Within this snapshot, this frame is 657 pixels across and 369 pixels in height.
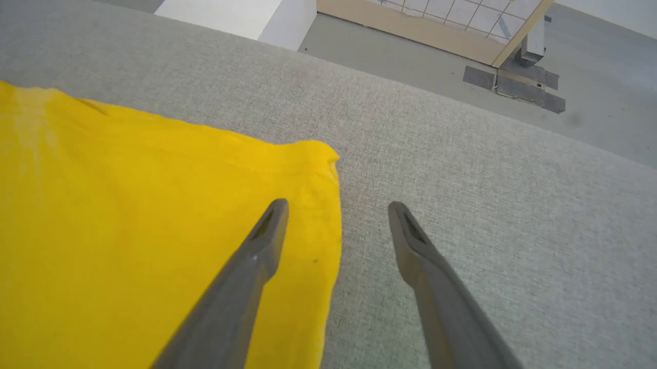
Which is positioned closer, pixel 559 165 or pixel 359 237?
pixel 359 237

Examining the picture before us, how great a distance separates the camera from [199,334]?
53 mm

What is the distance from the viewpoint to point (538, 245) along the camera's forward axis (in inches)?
5.22

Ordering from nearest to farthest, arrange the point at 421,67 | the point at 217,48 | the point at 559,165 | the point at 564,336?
the point at 564,336, the point at 559,165, the point at 217,48, the point at 421,67

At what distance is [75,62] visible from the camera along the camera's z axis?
17.0 centimetres

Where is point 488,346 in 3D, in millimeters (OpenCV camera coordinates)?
(35, 35, 53)

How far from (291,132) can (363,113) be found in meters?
0.05

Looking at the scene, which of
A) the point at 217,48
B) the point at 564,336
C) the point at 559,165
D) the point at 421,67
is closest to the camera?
the point at 564,336

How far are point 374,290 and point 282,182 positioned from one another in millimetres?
71

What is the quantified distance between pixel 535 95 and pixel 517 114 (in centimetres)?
8.3

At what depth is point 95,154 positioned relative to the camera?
13.7 cm

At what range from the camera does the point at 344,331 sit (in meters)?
0.11

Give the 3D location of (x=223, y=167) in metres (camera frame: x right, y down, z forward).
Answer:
(-0.058, -0.008, 0.140)

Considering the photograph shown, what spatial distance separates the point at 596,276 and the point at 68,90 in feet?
1.10

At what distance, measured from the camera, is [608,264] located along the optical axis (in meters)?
0.13

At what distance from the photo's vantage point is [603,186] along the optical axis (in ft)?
0.49

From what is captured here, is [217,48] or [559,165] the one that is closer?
[559,165]

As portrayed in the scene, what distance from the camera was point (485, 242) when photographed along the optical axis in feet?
0.43

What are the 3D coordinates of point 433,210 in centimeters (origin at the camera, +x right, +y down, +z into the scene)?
(5.8, 1.6, 13.8)

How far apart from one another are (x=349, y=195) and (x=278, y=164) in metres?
0.04

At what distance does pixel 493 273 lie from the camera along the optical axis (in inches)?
4.95

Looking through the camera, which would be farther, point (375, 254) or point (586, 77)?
point (586, 77)

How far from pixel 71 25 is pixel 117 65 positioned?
0.07m
